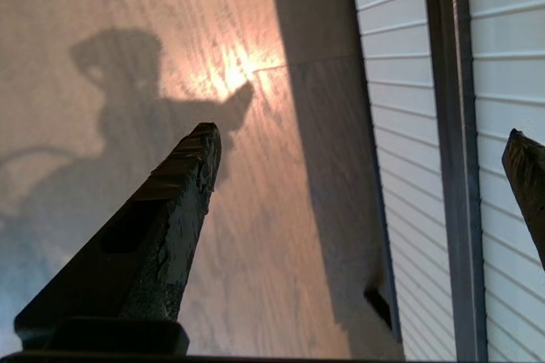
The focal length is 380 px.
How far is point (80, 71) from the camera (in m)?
0.384
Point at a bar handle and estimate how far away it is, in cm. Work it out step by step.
Position in the image: (453, 142)
Edge pixels: (440, 154), (476, 151)
Size in pixels = sqrt((476 - 440)^2 + (154 - 151)^2) = 36 px
True size ≈ 2.2 cm
Depth = focal length * true size / size in pixels = 380 * 2.2 / 36 = 23.2 cm
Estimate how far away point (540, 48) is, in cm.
16.6
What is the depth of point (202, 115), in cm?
42.9
